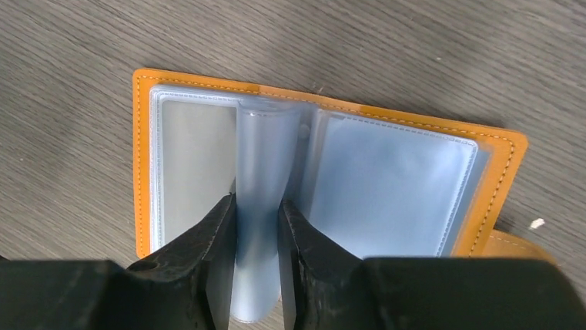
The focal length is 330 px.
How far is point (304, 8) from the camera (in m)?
0.129
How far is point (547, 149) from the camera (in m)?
0.124
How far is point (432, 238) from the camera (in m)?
0.139
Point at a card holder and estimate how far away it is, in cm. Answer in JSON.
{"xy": [396, 178], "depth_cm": 13.5}
